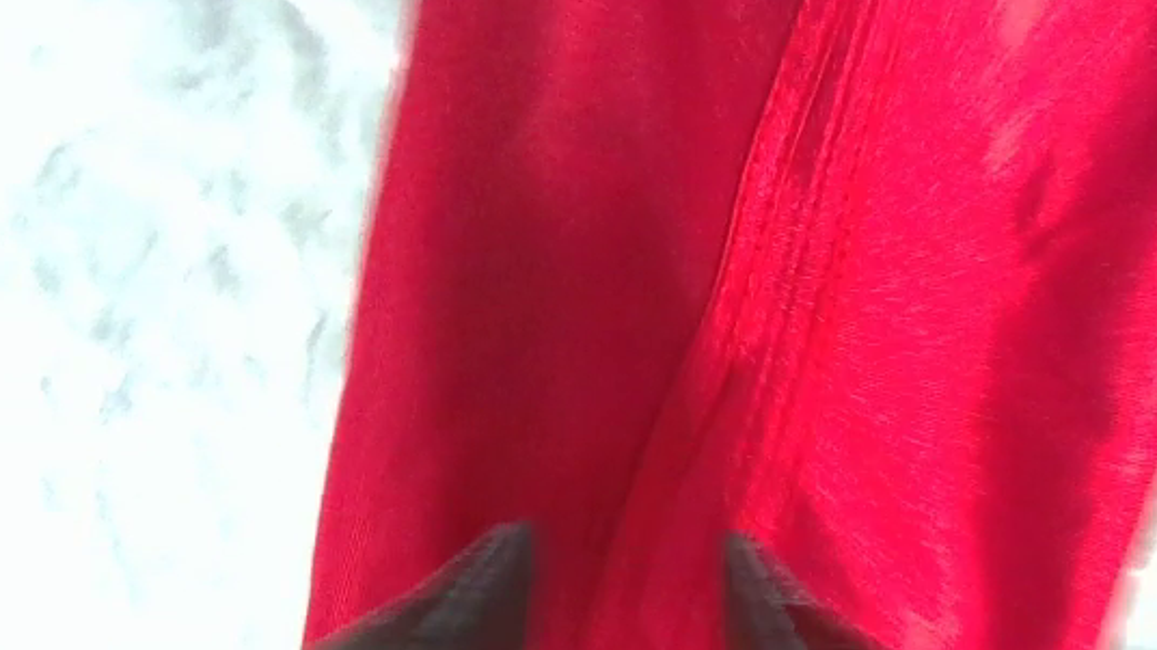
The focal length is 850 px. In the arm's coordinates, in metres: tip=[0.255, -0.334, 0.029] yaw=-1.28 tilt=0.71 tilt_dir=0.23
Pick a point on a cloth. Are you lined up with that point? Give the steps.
Cloth: pixel (817, 238)
Where the gripper would land if lowered vertically: (624, 540)
Error right in the image ≈ 0.033 m
Error up in the image ≈ 0.054 m
Image right, in the arm's axes = (cos(yaw), sin(yaw)) = (cos(-1.28), sin(-1.28)) = (0.287, -0.958)
Image up, in the arm's axes = (-sin(yaw), cos(yaw)) = (0.958, 0.287)
Move = error right * image right + error up * image up = 0.033 * (0.287, -0.958) + 0.054 * (0.958, 0.287) = (0.061, -0.016) m
Target = tip + move = (0.255, -0.334) + (0.061, -0.016) = (0.316, -0.350) m
Distance to move = sqrt(0.061^2 + (-0.016)^2) = 0.063 m
Lined up (within 0.02 m)? 0.063 >= 0.02, so no
